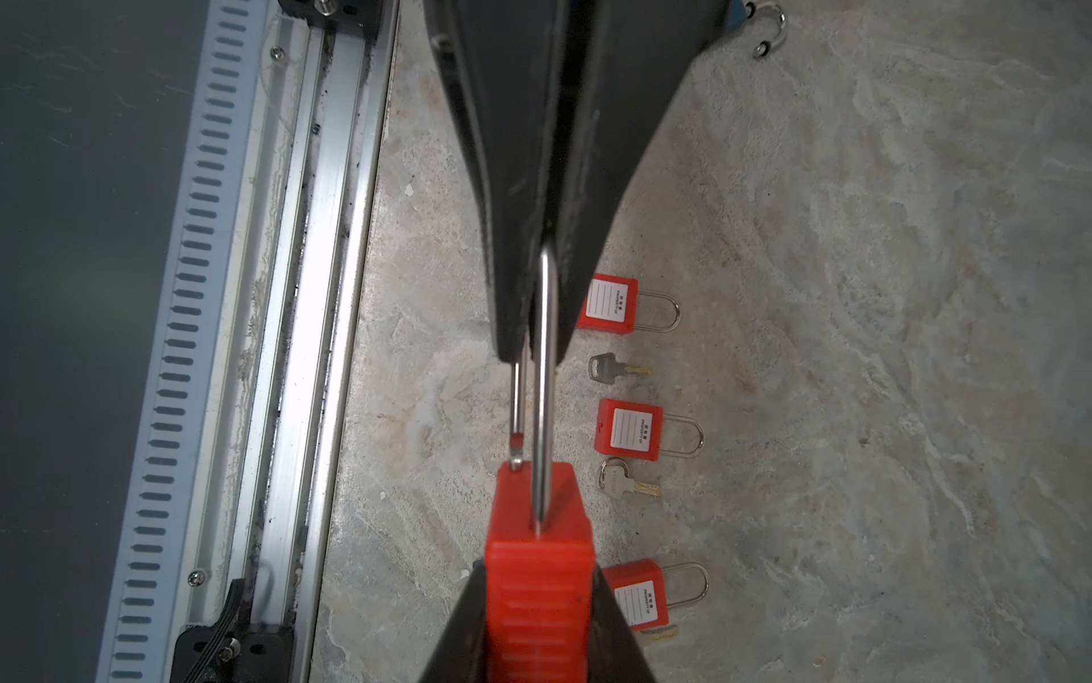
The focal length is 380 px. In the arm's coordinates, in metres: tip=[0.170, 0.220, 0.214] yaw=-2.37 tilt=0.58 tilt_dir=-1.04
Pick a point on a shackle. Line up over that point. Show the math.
Shackle: pixel (545, 385)
Going straight down, the gripper lands at: (521, 588)
Error right in the picture ≈ 0.000 m
Error up in the picture ≈ 0.045 m
Picture right, in the arm's axes = (cos(yaw), sin(yaw)) = (cos(-2.37), sin(-2.37)) = (-0.717, -0.697)
Picture up, in the arm's axes = (-sin(yaw), cos(yaw)) = (0.697, -0.717)
Move = error right × picture right + error up × picture up = 0.000 × (-0.717, -0.697) + 0.045 × (0.697, -0.717) = (0.031, -0.032) m
New position = tip + move = (0.170, 0.220) + (0.031, -0.032) = (0.201, 0.188) m
Length of the move = √(0.031² + (-0.032)²) = 0.045 m
Already lined up (within 0.02 m)? 0.045 ≥ 0.02, so no
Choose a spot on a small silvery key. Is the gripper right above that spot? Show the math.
Small silvery key: pixel (620, 481)
Going straight down, the gripper lands at: (521, 588)
Error right in the picture ≈ 0.111 m
Error up in the picture ≈ -0.014 m (as if seen from straight overhead; perspective puts the point's pixel above the landing spot)
Picture right, in the arm's axes = (cos(yaw), sin(yaw)) = (cos(-2.37), sin(-2.37)) = (-0.717, -0.697)
Picture up, in the arm's axes = (-sin(yaw), cos(yaw)) = (0.697, -0.717)
Move = error right × picture right + error up × picture up = 0.111 × (-0.717, -0.697) + (-0.014) × (0.697, -0.717) = (-0.089, -0.067) m
New position = tip + move = (0.170, 0.220) + (-0.089, -0.067) = (0.081, 0.153) m
Length of the move = √((-0.089)² + (-0.067)²) = 0.111 m
Lined up (within 0.02 m)? 0.111 ≥ 0.02, so no
